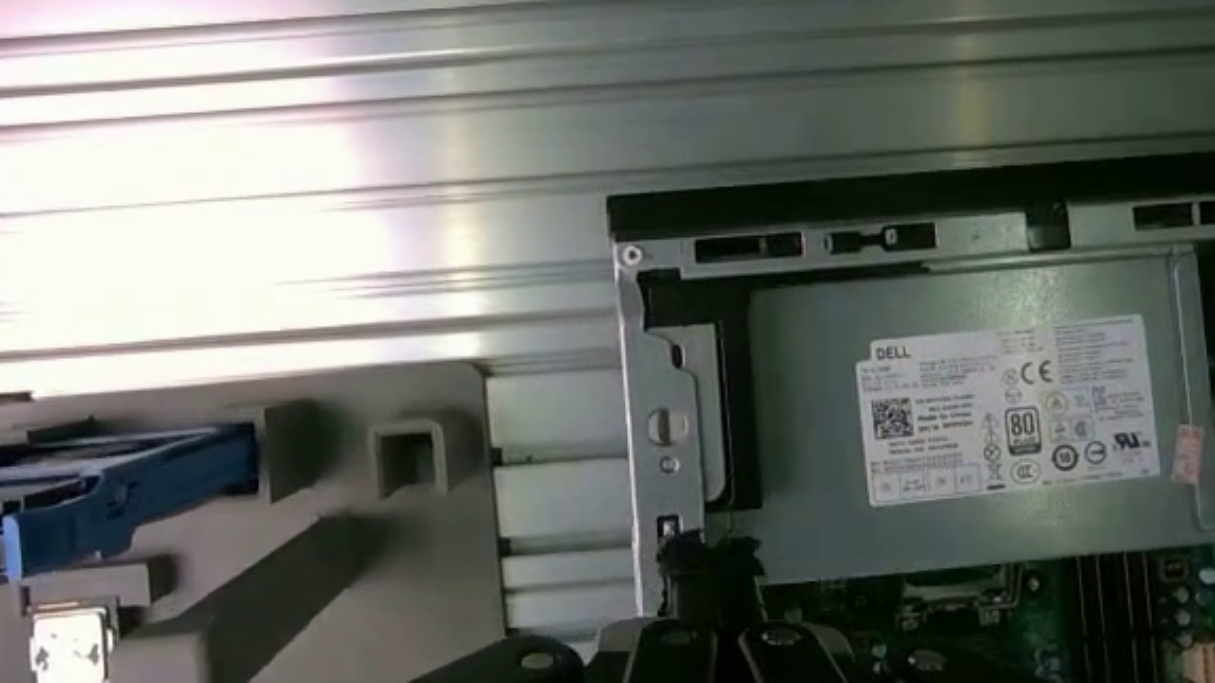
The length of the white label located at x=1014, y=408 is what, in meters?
0.076 meters
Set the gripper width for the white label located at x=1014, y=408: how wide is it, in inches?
1.6 inches
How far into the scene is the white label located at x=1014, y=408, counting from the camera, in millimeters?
216 millimeters
